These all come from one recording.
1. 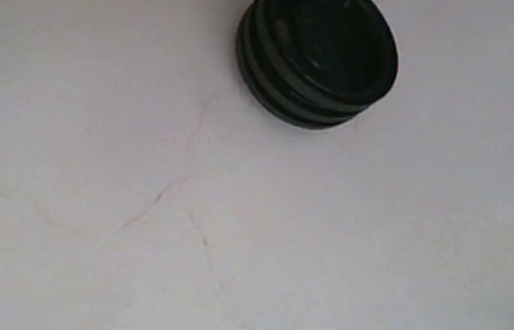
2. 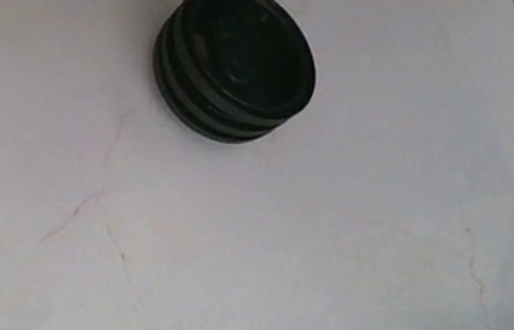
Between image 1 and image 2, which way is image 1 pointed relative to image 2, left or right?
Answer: left
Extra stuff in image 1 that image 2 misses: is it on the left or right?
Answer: left
